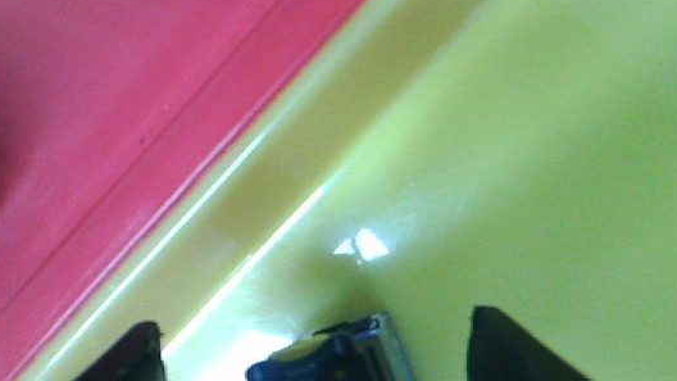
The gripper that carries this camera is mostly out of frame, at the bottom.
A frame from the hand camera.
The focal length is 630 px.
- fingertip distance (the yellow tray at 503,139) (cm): 7.4
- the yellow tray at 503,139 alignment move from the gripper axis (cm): 4.4 to the right, 2.8 up
